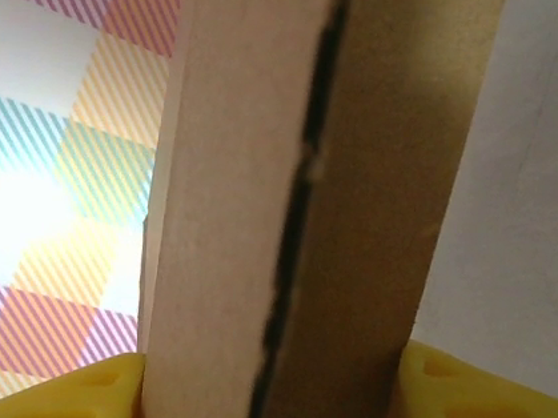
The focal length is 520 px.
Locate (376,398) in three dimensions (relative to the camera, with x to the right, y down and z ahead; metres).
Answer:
(0.013, 0.026, 0.074)

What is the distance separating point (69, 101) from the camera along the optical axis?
0.474m

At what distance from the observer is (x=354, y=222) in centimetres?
6.5

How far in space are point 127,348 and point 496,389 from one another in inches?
21.13

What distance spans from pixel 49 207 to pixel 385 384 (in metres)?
0.481

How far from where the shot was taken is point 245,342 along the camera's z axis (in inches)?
2.47

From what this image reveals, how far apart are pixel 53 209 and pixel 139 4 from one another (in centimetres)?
21.1

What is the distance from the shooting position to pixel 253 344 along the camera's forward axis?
6.2cm

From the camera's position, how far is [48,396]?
7.2 centimetres

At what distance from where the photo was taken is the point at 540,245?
0.662ft

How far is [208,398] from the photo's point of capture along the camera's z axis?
0.067m

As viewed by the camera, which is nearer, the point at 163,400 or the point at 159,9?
the point at 163,400

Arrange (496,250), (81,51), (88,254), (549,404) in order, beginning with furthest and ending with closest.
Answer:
1. (88,254)
2. (81,51)
3. (496,250)
4. (549,404)

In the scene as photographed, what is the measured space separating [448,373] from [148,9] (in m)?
0.472

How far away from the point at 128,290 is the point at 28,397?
490 millimetres

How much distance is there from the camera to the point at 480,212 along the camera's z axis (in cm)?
23.2

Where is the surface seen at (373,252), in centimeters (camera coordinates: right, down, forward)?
(1.2, 0.6, 6.8)

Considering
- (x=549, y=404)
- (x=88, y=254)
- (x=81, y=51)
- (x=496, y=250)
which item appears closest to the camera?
(x=549, y=404)

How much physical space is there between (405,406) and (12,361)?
0.551 m

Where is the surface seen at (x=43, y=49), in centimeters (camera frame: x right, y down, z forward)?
(-21.3, -14.4, 45.5)

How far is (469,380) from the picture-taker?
2.98 inches

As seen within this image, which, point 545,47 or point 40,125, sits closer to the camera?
point 545,47

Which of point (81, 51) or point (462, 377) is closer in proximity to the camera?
point (462, 377)
